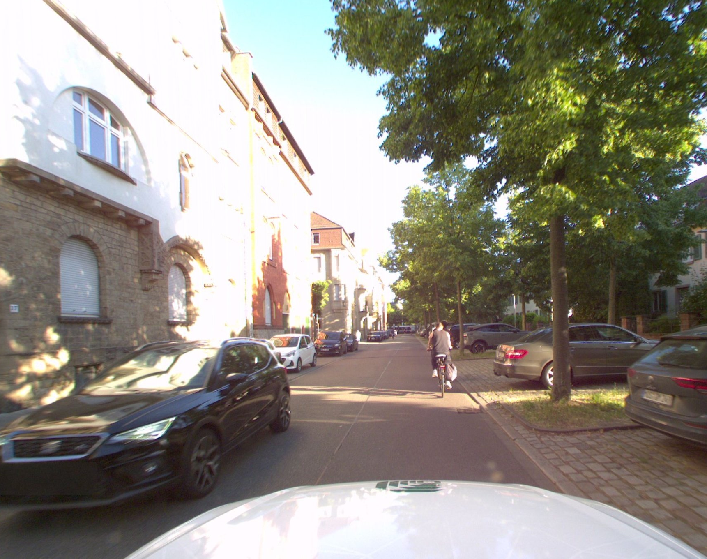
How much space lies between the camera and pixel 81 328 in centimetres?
1071

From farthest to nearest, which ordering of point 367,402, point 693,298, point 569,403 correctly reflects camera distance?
1. point 693,298
2. point 367,402
3. point 569,403

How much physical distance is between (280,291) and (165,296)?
36.8 feet

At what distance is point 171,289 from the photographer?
1495cm

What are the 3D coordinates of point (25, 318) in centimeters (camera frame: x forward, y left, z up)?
(934, 683, -88)

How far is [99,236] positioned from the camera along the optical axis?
1171 centimetres

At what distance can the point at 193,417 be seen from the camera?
4.01 metres

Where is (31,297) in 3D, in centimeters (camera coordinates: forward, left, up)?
(954, 683, -45)

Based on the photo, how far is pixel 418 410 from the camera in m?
7.19

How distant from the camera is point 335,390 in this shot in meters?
10.2

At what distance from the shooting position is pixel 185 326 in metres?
15.1

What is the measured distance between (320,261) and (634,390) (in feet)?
158

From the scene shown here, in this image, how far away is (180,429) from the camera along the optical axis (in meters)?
3.84

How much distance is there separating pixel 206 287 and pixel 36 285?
721 cm

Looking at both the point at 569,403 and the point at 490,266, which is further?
the point at 490,266

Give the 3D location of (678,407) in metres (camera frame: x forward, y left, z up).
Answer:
(3.54, -3.30, -1.27)

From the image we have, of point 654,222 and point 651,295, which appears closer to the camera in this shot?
point 654,222

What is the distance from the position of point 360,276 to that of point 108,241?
2160 inches

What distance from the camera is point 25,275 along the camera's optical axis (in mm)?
9479

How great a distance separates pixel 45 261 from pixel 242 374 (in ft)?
24.5

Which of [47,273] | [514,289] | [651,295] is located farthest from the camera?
[514,289]

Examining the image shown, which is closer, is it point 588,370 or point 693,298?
point 588,370

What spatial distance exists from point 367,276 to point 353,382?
61.2 meters
